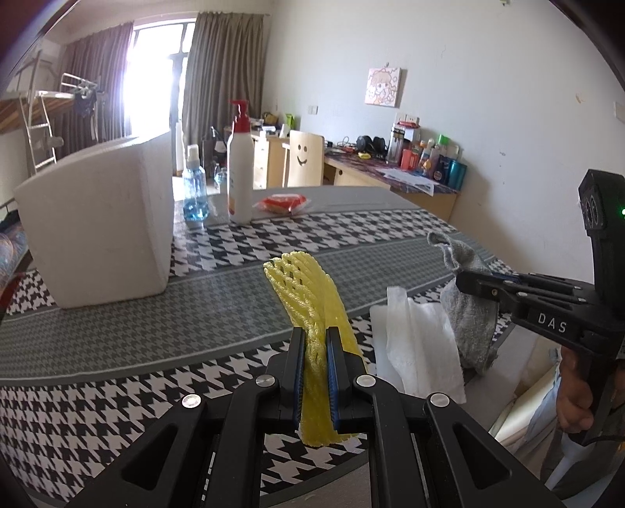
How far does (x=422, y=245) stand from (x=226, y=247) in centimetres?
32.6

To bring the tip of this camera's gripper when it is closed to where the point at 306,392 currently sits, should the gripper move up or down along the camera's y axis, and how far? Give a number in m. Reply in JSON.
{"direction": "down", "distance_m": 0.020}

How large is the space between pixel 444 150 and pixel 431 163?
4.83 inches

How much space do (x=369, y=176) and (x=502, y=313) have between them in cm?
70.4

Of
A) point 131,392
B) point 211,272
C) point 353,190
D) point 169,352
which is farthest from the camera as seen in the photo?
point 353,190

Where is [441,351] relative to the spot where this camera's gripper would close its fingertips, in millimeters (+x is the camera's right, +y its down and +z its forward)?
(108, 33, 47)

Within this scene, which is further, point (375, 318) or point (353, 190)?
point (353, 190)

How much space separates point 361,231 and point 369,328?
220 mm

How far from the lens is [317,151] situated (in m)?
1.047

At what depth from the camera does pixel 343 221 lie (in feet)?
1.420

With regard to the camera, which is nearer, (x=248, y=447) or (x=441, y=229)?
(x=248, y=447)

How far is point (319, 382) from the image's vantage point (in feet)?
0.328

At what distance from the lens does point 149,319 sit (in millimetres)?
196

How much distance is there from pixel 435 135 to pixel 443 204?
444mm

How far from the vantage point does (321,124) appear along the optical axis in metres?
1.904

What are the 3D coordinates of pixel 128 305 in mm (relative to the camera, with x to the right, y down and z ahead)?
(-202, 36, 202)

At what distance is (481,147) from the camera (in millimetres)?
859

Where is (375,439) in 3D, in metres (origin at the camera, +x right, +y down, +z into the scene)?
(0.016, 0.045, 0.052)

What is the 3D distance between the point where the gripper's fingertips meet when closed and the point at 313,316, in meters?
0.015

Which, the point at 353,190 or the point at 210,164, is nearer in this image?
the point at 353,190

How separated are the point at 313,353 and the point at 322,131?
223.5cm

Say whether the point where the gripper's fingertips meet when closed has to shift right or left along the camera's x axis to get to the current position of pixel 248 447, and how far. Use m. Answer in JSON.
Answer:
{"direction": "left", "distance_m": 0.016}

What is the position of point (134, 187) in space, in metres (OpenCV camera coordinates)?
(-0.152, -0.071, 0.151)

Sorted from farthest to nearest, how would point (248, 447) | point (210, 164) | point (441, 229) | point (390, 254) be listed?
point (210, 164)
point (441, 229)
point (390, 254)
point (248, 447)

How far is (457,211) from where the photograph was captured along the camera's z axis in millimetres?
1086

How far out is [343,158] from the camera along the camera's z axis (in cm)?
105.6

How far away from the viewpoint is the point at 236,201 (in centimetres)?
34.8
